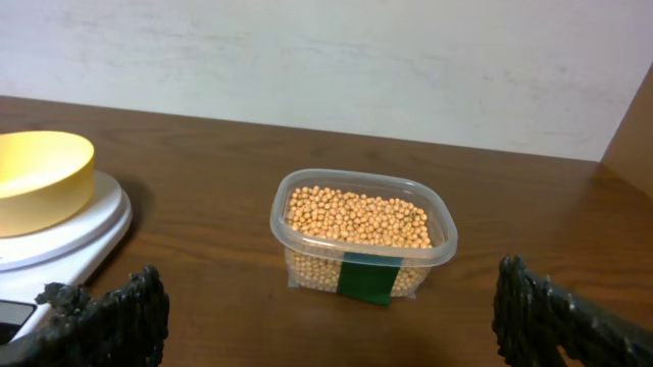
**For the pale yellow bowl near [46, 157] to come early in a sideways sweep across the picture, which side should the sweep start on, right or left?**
left

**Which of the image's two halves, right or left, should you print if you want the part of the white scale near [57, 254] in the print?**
left

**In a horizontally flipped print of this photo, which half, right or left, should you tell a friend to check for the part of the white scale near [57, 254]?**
right

